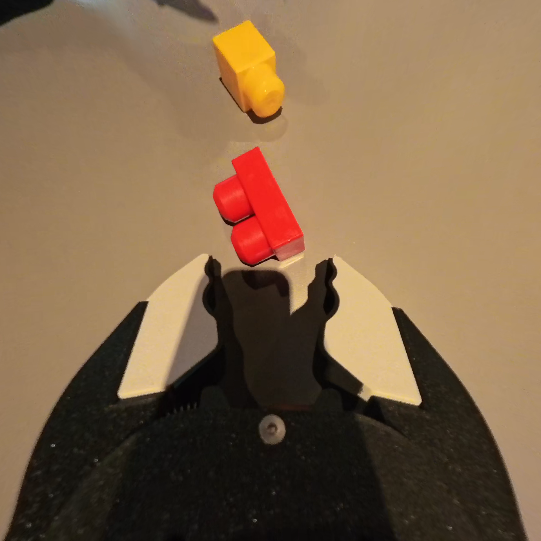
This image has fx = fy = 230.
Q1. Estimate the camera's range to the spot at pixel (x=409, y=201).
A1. The depth is 6.2 inches.

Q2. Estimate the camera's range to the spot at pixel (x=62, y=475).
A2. The depth is 1.8 inches.

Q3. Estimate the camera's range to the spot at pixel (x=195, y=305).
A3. The depth is 3.4 inches.

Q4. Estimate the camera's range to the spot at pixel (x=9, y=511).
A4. The depth is 5.0 inches.

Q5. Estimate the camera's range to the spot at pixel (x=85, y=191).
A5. The depth is 6.9 inches.

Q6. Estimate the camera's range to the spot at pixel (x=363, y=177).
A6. The depth is 6.5 inches.

